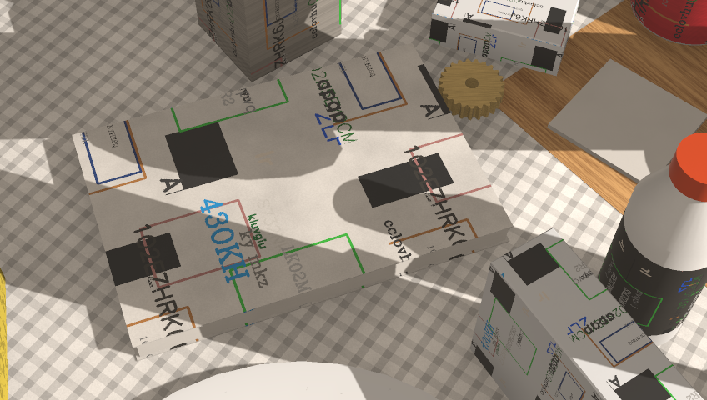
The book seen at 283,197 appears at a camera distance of 60 centimeters.
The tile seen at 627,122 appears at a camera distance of 66 centimeters.
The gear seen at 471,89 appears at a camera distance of 66 centimeters.
